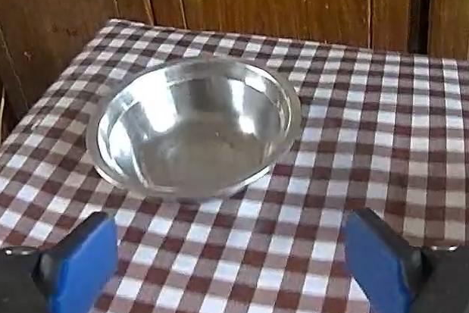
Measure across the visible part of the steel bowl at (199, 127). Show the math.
True size: about 16.8 cm
Edge pixels: (88, 151), (300, 108)
Size in pixels = sqrt((300 - 88)^2 + (151 - 108)^2) = 216 px
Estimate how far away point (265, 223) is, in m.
0.406
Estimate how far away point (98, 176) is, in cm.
46.6
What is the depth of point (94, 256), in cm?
11.2
